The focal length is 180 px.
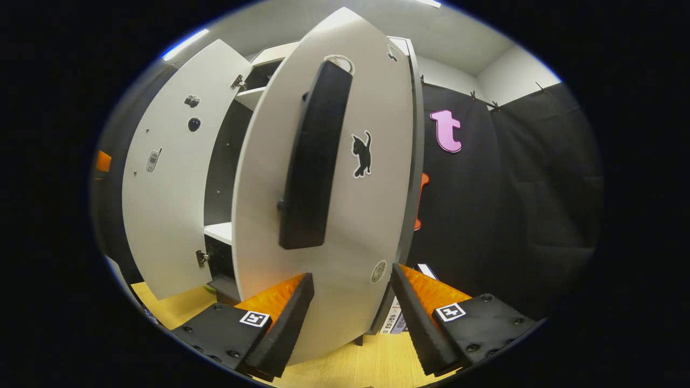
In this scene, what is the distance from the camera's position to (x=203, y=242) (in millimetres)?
356

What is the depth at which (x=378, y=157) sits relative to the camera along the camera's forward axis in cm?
20.5

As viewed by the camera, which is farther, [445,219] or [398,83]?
[445,219]

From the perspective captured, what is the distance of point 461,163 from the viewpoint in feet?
2.510

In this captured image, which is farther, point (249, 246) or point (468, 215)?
point (468, 215)

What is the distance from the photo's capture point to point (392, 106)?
223 millimetres

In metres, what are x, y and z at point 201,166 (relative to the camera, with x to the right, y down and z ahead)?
(-0.397, -0.098, 0.339)

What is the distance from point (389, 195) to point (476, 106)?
1215 mm

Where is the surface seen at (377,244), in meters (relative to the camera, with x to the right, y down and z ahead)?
(0.043, 0.073, 0.229)

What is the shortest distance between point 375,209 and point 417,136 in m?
0.188

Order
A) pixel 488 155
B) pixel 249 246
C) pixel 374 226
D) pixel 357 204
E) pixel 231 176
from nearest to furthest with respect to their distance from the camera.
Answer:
pixel 249 246
pixel 357 204
pixel 374 226
pixel 231 176
pixel 488 155

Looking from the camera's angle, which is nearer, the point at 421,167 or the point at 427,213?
the point at 421,167

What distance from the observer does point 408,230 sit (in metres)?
0.282

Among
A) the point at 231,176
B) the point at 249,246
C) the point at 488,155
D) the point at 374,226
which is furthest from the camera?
the point at 488,155

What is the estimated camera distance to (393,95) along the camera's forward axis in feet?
0.739

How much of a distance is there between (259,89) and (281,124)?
434mm

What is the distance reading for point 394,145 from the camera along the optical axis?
236mm

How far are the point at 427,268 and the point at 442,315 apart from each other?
0.517 m

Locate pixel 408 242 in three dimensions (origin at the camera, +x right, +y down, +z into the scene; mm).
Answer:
(109, 89, 281)

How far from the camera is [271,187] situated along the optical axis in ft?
0.369

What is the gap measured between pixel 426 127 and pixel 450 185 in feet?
1.251

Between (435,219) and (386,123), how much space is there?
0.715m

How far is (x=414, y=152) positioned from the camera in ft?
0.930
